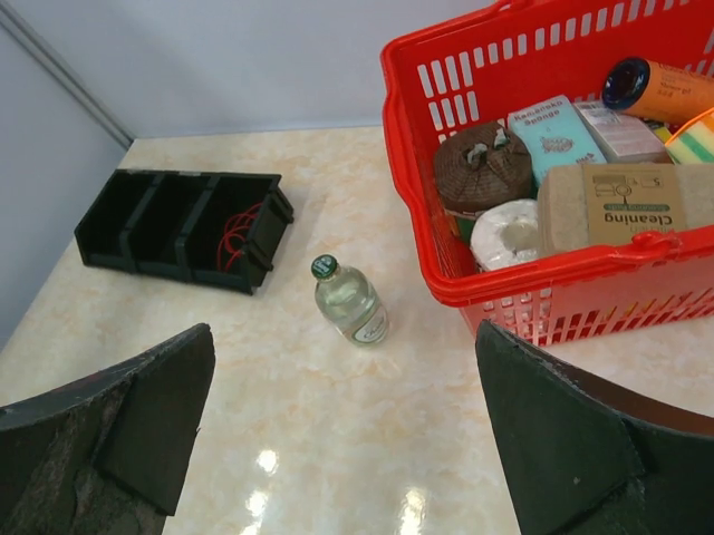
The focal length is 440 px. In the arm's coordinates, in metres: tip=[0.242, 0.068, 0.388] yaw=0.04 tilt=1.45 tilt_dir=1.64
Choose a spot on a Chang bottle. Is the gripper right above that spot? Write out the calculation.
Chang bottle: at (346, 295)
Where the gripper would land: (455, 479)
Gap right in the image ≈ -0.081 m
Gap up in the image ≈ 0.163 m
Image right, in the arm's axes = (cos(yaw), sin(yaw)) = (cos(0.04), sin(0.04)) = (0.999, 0.040)
Image up, in the arm's axes = (-sin(yaw), cos(yaw)) = (-0.040, 0.999)
Move = gap right × image right + gap up × image up = -0.081 × (0.999, 0.040) + 0.163 × (-0.040, 0.999) = (-0.087, 0.160) m
Goal = tip + move = (0.242, 0.068) + (-0.087, 0.160) = (0.155, 0.228) m
Length of the move = √((-0.087)² + 0.160²) = 0.182 m
Lined up (within 0.02 m)? 0.182 ≥ 0.02, so no
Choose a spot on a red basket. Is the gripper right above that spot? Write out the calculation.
Red basket: at (482, 66)
Where the gripper would land: (455, 479)
Gap right in the image ≈ 0.098 m
Gap up in the image ≈ 0.390 m
Image right, in the arm's axes = (cos(yaw), sin(yaw)) = (cos(0.04), sin(0.04)) = (0.999, 0.040)
Image up, in the arm's axes = (-sin(yaw), cos(yaw)) = (-0.040, 0.999)
Move = gap right × image right + gap up × image up = 0.098 × (0.999, 0.040) + 0.390 × (-0.040, 0.999) = (0.082, 0.394) m
Goal = tip + move = (0.242, 0.068) + (0.082, 0.394) = (0.324, 0.462) m
Length of the move = √(0.082² + 0.394²) = 0.402 m
Lined up (within 0.02 m)? 0.402 ≥ 0.02, so no
